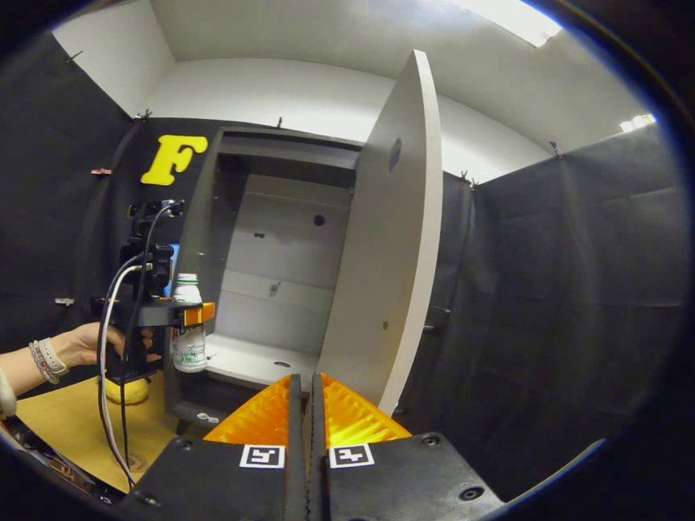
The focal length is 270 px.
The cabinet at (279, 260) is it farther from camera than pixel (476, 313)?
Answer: no
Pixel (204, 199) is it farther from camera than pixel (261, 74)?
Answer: no
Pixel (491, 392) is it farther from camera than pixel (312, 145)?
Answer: yes
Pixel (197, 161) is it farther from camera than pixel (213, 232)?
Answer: yes
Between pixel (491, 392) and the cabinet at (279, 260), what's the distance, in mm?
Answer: Looks like 1053 millimetres.
